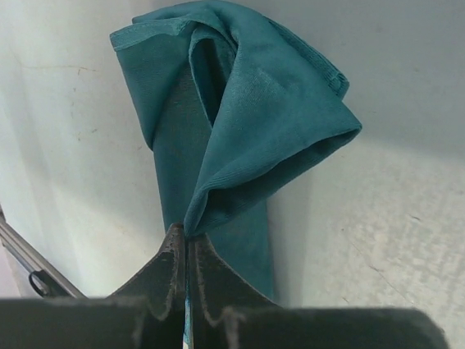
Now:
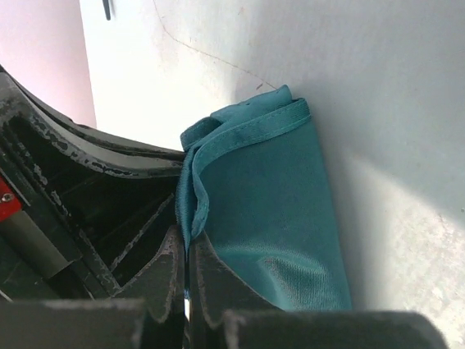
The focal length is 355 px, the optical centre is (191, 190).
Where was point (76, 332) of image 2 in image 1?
on the gripper
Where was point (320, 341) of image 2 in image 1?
on the gripper
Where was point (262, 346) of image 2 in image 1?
on the gripper
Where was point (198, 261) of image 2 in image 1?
on the gripper
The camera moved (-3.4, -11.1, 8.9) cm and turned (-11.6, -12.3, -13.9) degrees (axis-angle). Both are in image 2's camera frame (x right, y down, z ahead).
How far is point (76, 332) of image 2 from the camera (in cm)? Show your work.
In image 1: it moves with the camera, so can't triangulate
Depth ~ 3.1 cm
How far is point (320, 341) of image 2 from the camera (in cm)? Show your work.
In image 1: it moves with the camera, so can't triangulate
Depth ~ 3.1 cm
